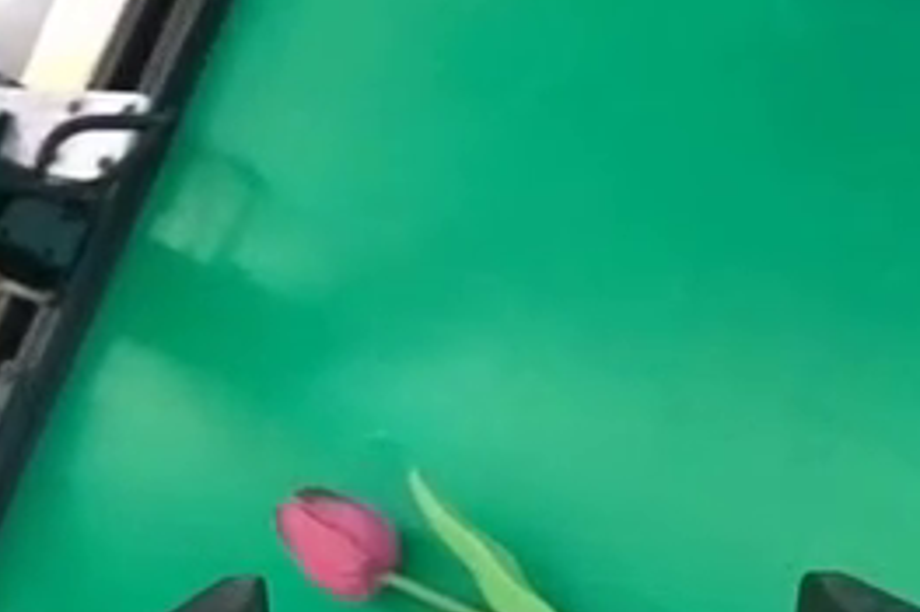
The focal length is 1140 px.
Query: Tell me the distance between the camera and the red tulip near <341, 536>. Report lengths in inches.
Result: 15.5
Query: Tell me the width of the red tulip near <341, 536> in the real world. Report lengths in inches.
Result: 1.2
Query: how long the red tulip near <341, 536> in real life
Report lengths in inches.
Result: 1.8
